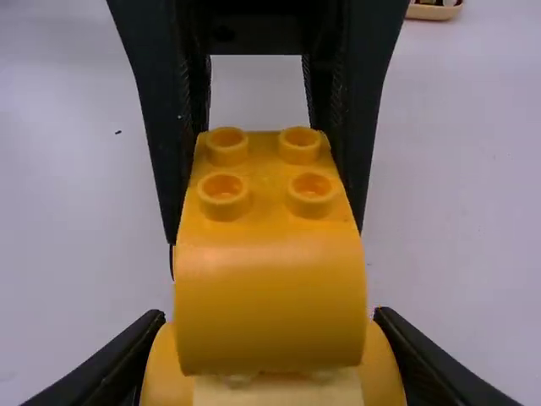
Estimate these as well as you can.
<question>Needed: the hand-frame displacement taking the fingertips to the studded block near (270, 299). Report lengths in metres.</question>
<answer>Left 0.001 metres, up 0.031 metres, back 0.023 metres</answer>
